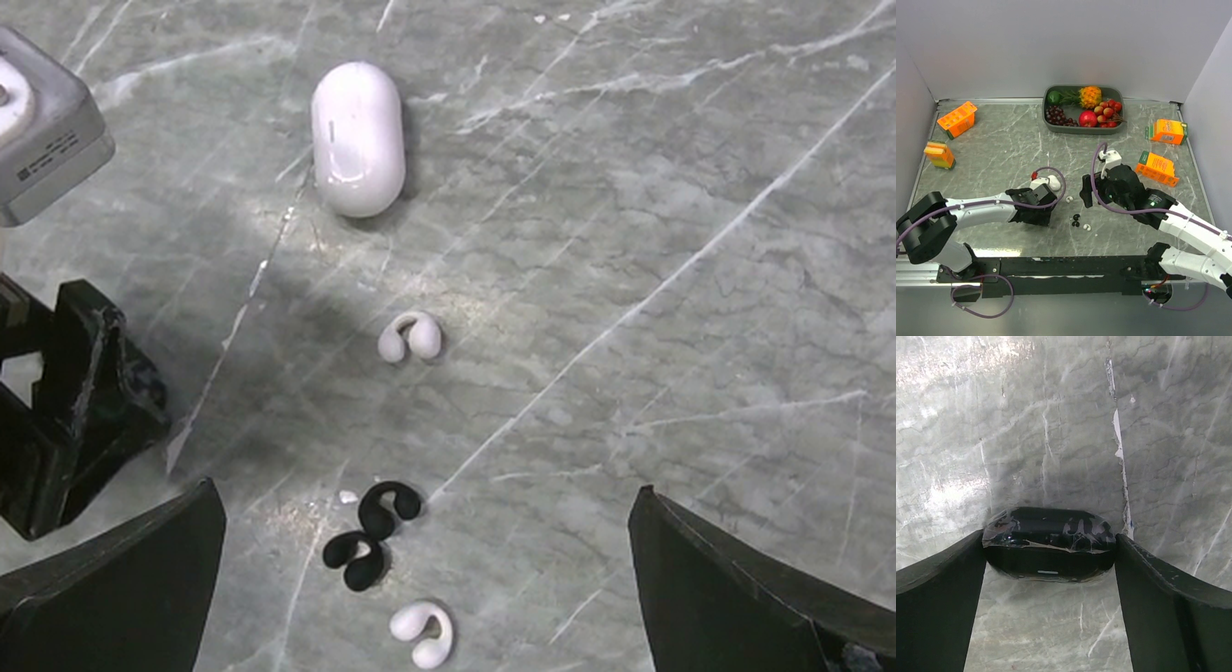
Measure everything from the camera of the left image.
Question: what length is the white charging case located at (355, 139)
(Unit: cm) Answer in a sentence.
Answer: Taking its longest dimension, the white charging case located at (355, 139) measures about 6.6 cm.

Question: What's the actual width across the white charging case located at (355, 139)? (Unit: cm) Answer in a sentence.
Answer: The breadth of the white charging case located at (355, 139) is about 4.0 cm.

